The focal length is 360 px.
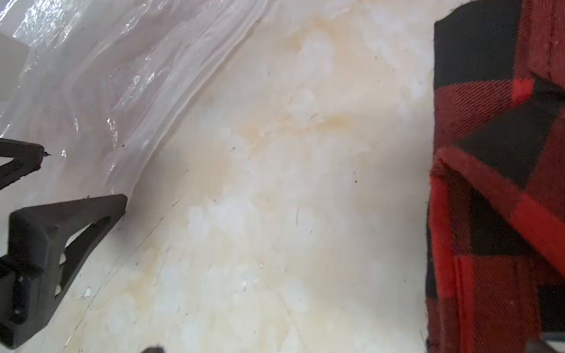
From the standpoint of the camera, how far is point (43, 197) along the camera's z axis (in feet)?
1.13

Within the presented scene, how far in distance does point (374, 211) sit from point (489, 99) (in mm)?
70

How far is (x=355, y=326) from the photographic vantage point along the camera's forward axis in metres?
0.17

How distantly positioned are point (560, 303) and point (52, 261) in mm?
230

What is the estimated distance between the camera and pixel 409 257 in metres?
0.16

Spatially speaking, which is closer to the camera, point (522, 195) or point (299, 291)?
point (522, 195)

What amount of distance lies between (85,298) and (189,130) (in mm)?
134

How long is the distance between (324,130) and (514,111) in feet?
0.32

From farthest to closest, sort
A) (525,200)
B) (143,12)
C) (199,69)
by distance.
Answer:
(143,12), (199,69), (525,200)

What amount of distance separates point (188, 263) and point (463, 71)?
185 mm

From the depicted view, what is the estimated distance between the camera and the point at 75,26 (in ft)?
1.26

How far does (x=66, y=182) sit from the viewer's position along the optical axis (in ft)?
1.08

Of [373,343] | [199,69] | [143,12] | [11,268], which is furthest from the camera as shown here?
[143,12]

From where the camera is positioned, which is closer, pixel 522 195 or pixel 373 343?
pixel 522 195

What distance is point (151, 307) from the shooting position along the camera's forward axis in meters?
0.25

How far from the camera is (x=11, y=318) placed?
21.1cm

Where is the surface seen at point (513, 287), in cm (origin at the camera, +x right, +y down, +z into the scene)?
(7.8, 3.5, 11.3)

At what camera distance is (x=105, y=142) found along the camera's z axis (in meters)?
0.31

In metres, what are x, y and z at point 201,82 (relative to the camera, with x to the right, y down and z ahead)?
(-0.054, -0.062, 0.265)

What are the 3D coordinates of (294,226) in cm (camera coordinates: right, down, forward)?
(0.8, 2.5, 19.8)

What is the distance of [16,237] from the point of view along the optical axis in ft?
0.67

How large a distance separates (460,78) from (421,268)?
0.08 metres

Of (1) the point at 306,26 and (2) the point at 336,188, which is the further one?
(1) the point at 306,26
